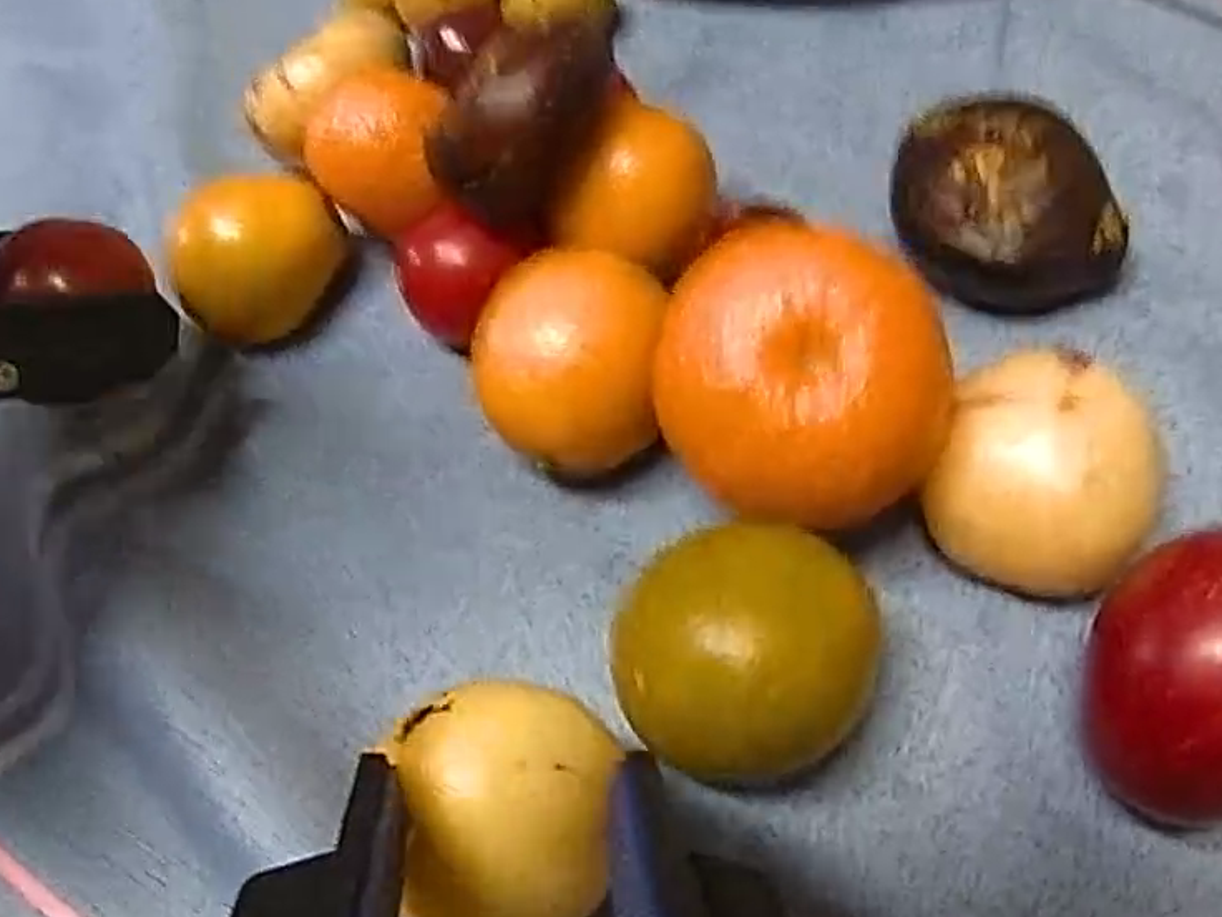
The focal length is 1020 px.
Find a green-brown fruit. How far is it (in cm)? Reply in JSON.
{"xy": [741, 645], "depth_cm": 13.3}
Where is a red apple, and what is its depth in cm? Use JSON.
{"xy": [1209, 671], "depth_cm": 10.8}
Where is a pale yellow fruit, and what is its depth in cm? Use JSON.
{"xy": [503, 811], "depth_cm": 12.8}
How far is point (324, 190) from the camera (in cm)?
21.5
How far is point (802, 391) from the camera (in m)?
0.14
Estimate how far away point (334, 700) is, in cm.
18.5
